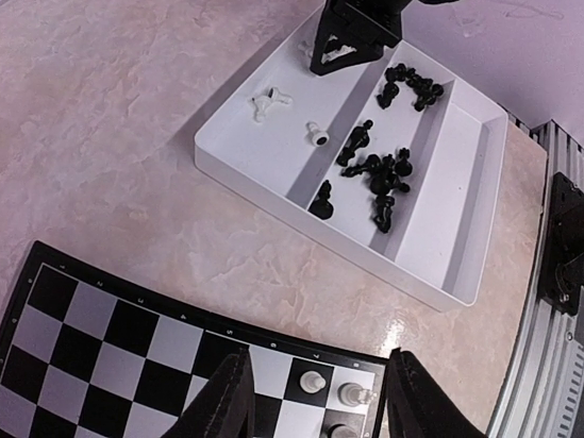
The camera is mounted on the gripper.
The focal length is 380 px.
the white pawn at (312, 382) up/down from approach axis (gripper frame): Down by 14 cm
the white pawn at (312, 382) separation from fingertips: 17 cm
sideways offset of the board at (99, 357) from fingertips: Left by 14 cm
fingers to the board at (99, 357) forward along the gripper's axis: 7 cm
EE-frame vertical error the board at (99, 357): Down by 10 cm
